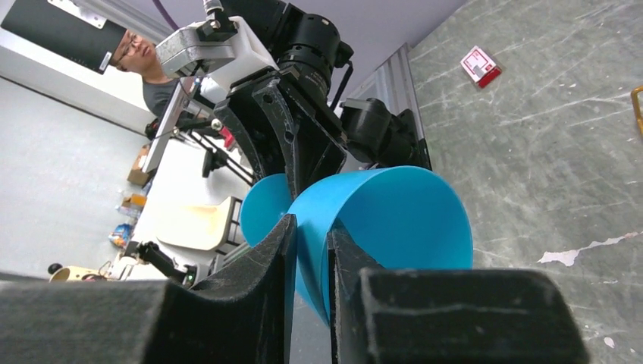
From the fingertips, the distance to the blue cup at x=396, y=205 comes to 5.1 centimetres.
